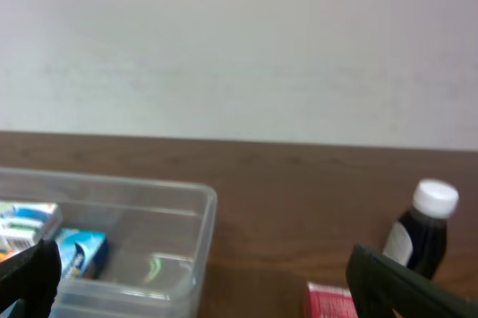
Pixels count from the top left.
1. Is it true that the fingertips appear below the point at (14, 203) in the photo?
yes
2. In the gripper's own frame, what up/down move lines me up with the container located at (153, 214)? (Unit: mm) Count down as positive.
110
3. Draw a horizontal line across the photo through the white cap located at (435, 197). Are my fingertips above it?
no
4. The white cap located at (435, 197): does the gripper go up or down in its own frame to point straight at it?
down
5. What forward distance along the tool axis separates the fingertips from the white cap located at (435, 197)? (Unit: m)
0.144
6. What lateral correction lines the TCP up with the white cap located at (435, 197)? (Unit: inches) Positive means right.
8.0
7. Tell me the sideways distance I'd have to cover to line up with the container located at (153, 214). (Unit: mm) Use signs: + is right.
-54
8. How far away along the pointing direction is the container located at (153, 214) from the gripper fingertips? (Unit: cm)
18.4
